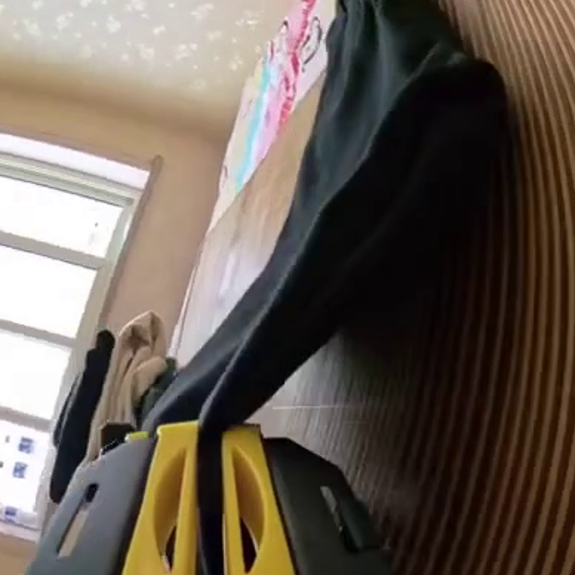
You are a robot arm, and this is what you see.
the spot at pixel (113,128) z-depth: 178 cm.
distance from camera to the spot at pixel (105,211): 187 cm.
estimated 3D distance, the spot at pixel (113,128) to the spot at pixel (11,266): 77 cm.
